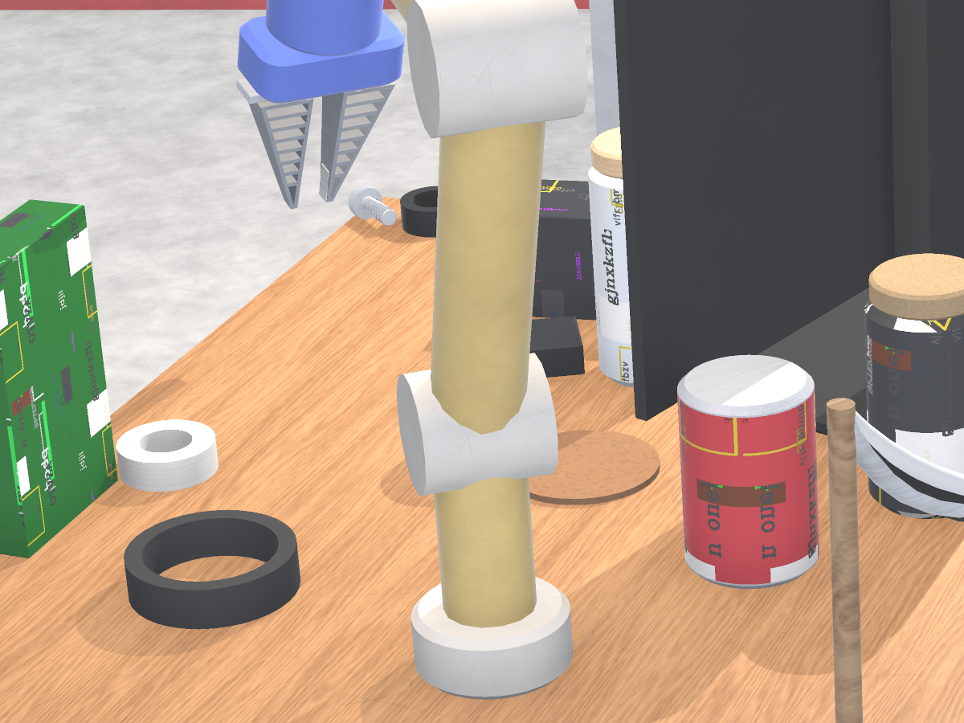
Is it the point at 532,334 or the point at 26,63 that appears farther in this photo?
the point at 26,63

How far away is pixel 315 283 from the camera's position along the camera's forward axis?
7.585 ft

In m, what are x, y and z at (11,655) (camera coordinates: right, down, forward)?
(-0.254, 0.159, 1.867)

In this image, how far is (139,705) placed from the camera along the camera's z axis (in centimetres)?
180.7

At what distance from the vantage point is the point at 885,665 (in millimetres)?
1794

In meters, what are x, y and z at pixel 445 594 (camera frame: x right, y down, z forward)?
(-0.019, 0.121, 1.795)

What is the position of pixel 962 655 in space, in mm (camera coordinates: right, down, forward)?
(250, 153, 1798)

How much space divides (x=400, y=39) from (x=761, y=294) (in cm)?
30.4

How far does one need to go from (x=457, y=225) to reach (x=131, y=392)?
2.41 meters

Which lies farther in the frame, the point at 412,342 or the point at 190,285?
the point at 190,285

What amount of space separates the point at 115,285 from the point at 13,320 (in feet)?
7.84

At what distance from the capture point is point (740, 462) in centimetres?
184.4

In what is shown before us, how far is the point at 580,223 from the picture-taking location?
2199 millimetres

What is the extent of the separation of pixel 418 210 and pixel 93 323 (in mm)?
414

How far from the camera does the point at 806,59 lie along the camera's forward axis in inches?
76.91

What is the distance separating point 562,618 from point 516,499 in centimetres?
7.4

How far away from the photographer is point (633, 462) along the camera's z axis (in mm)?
2023

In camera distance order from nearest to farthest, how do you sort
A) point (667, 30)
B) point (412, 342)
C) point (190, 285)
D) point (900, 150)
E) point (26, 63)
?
point (667, 30), point (900, 150), point (412, 342), point (190, 285), point (26, 63)

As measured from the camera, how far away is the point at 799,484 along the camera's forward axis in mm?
1860

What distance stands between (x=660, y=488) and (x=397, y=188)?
2574 millimetres

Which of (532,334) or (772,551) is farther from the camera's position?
(532,334)

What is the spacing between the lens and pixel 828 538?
1928 millimetres

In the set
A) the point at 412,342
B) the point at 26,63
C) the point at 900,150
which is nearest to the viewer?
the point at 900,150
